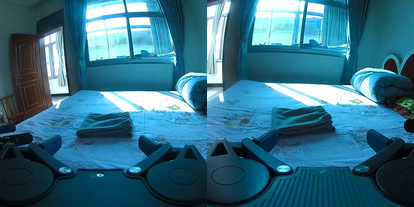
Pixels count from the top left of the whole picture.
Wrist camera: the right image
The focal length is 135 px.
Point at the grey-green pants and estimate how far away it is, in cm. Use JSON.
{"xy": [301, 119], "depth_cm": 63.8}
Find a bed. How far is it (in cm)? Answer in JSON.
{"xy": [233, 110], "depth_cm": 70.0}
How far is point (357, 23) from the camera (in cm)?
189.6
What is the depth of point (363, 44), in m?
2.041
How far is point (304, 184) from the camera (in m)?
0.051
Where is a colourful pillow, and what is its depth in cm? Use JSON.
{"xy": [412, 106], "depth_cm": 89.4}
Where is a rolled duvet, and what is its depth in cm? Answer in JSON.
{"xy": [382, 85], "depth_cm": 111.1}
